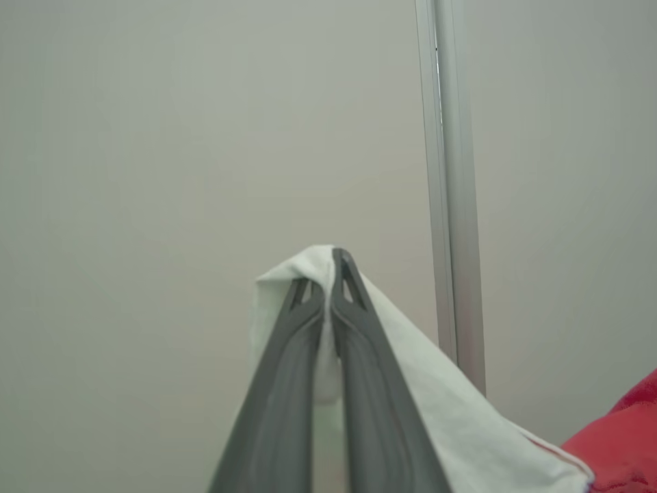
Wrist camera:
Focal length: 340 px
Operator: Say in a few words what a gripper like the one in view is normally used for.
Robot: Grasping and holding objects.
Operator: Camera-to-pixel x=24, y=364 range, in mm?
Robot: 344 millimeters.
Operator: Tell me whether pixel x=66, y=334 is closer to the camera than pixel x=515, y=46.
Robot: Yes.
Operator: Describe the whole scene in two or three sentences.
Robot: A dark grey two-fingered gripper reaches up from the bottom of the view and pinches a piece of white cloth that hangs down from its tips. Behind it are plain pale grey panels with a metallic vertical post between them. Some bright red material shows in the lower right corner.
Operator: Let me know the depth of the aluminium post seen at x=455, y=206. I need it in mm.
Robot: 471 millimeters.
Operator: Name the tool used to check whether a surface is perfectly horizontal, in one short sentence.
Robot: A spirit level is used to check whether a surface is horizontal.
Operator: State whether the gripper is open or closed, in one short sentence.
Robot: The gripper is closed, with its fingertips pinching the fabric.
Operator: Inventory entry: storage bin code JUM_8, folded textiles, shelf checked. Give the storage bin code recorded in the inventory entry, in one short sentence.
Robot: The storage bin code is JUM_8.
